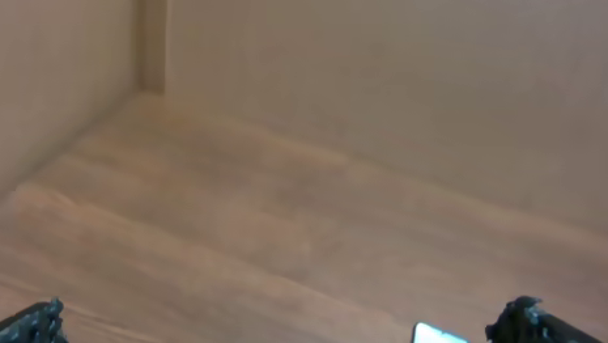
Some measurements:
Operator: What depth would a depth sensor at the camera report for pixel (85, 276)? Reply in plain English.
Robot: It's 22.4 inches away.
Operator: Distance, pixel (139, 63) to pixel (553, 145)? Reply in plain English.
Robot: That's roughly 34.6 inches.
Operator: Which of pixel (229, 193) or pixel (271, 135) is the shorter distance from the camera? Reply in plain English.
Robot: Pixel (229, 193) is closest.
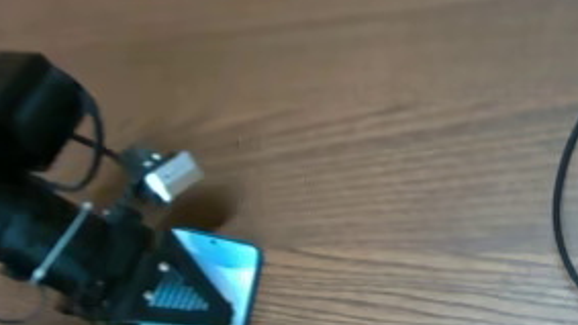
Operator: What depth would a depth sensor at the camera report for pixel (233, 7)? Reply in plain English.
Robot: It's 25.6 inches away.
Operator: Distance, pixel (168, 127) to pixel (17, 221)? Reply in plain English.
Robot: That's roughly 8.7 inches.
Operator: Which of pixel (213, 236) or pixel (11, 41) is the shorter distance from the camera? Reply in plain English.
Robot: Pixel (213, 236) is closest.
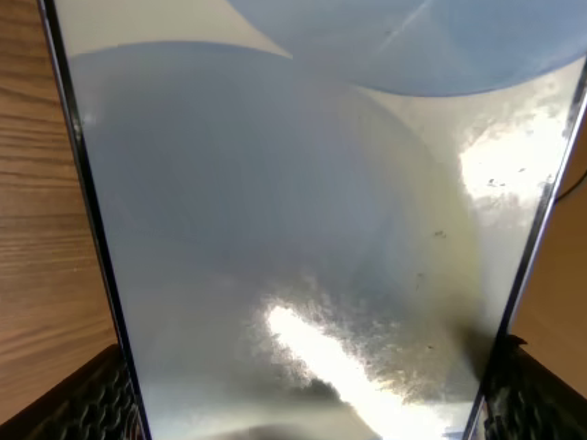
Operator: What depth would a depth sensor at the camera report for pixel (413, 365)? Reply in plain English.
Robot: It's 3.6 inches away.
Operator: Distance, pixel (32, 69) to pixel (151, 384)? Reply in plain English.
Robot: That's roughly 6.5 inches.
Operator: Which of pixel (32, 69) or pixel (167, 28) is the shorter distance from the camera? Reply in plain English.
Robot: Pixel (167, 28) is closest.
